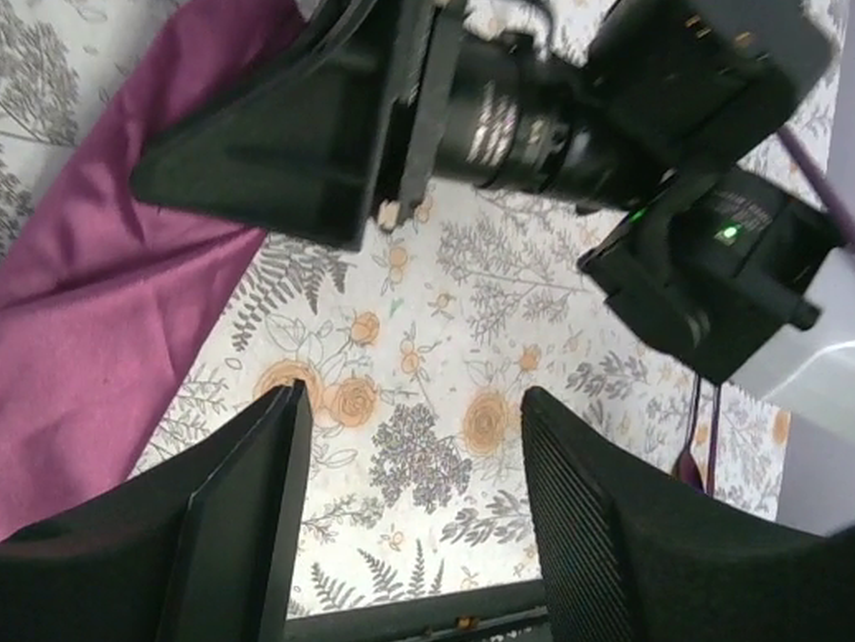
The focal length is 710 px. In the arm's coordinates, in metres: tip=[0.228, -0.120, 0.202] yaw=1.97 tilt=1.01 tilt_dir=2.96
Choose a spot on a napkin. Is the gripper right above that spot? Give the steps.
Napkin: at (75, 296)
Spot straight below the gripper: (122, 321)
Gap right in the picture ~ -0.016 m
Gap up in the picture ~ 0.011 m
Picture right, in the arm's axes = (cos(yaw), sin(yaw)) = (cos(1.97), sin(1.97)) = (-0.389, 0.921)
Picture up, in the arm's axes = (-sin(yaw), cos(yaw)) = (-0.921, -0.389)
Move = gap right * picture right + gap up * picture up = -0.016 * (-0.389, 0.921) + 0.011 * (-0.921, -0.389) = (-0.004, -0.019) m
Goal = tip + move = (0.228, -0.120) + (-0.004, -0.019) = (0.224, -0.139) m
Length of the move = sqrt((-0.004)**2 + (-0.019)**2) = 0.019 m
Lined up (within 0.02 m)? 0.019 < 0.02, so yes
